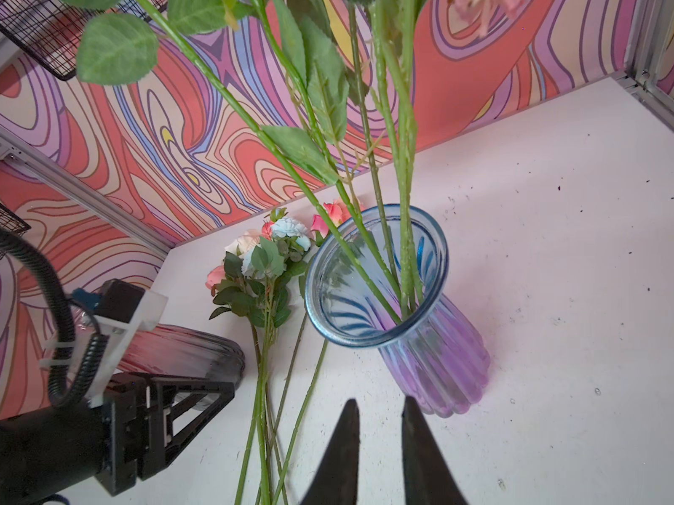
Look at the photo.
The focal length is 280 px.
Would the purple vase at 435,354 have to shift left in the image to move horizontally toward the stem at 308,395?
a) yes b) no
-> a
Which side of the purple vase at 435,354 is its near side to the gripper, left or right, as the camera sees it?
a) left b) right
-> a
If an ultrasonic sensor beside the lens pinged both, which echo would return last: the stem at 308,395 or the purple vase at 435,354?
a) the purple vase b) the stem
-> b
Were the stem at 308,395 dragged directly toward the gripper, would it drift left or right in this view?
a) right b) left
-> a
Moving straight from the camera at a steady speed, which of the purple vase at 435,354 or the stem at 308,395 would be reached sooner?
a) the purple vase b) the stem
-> a
